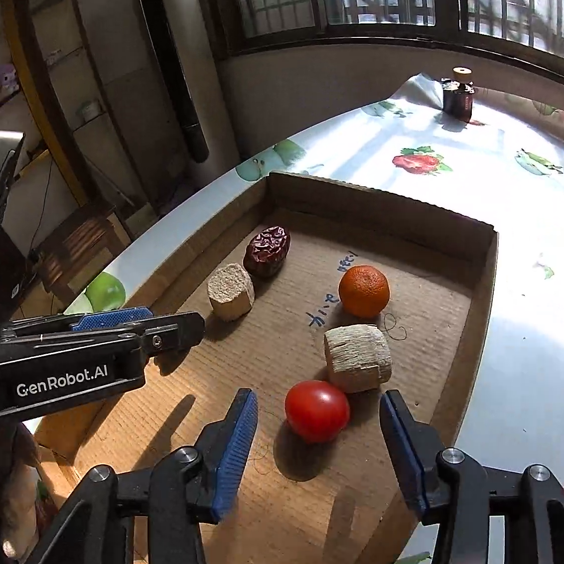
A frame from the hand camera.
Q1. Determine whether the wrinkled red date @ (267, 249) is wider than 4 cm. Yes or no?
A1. No.

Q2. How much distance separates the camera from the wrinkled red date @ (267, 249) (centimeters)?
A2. About 20 cm.

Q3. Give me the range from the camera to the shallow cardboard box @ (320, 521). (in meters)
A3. About 0.12 m.

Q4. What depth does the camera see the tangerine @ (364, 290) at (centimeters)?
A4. About 17 cm.

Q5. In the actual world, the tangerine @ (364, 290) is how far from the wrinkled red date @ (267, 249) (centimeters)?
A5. About 7 cm.

